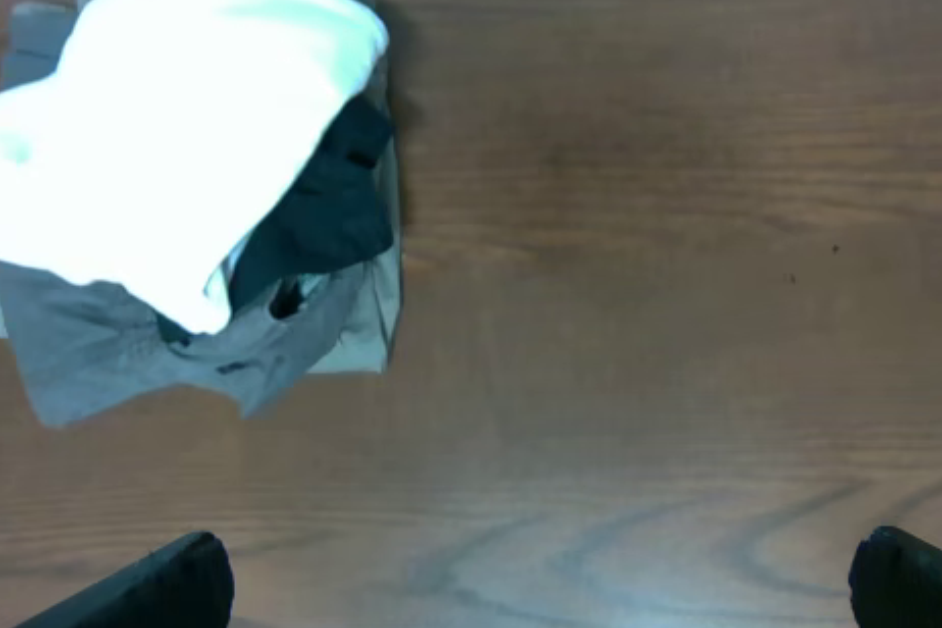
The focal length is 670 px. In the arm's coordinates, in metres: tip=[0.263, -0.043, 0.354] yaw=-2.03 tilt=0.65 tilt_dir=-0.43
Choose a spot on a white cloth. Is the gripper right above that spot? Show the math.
White cloth: at (123, 164)
Where the gripper would land: (550, 485)
Error right in the image: about -0.236 m
Error up in the image: about 0.173 m
Image right, in the arm's axes = (cos(yaw), sin(yaw)) = (cos(-2.03), sin(-2.03)) = (-0.443, -0.896)
Image up, in the arm's axes = (-sin(yaw), cos(yaw)) = (0.896, -0.443)
Move = error right * image right + error up * image up = -0.236 * (-0.443, -0.896) + 0.173 * (0.896, -0.443) = (0.260, 0.135) m
New position = tip + move = (0.263, -0.043) + (0.260, 0.135) = (0.523, 0.092) m
Distance to move = sqrt(0.260^2 + 0.135^2) = 0.293 m
Lined up (within 0.02 m)? 0.293 >= 0.02, so no
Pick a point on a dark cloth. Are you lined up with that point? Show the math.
Dark cloth: at (323, 231)
Where the gripper would land: (550, 485)
Error right in the image: about -0.140 m
Error up in the image: about 0.152 m
Image right, in the arm's axes = (cos(yaw), sin(yaw)) = (cos(-2.03), sin(-2.03)) = (-0.443, -0.896)
Image up, in the arm's axes = (-sin(yaw), cos(yaw)) = (0.896, -0.443)
Move = error right * image right + error up * image up = -0.140 * (-0.443, -0.896) + 0.152 * (0.896, -0.443) = (0.198, 0.058) m
New position = tip + move = (0.263, -0.043) + (0.198, 0.058) = (0.461, 0.015) m
Distance to move = sqrt(0.198^2 + 0.058^2) = 0.206 m
Lined up (within 0.02 m)? 0.206 >= 0.02, so no
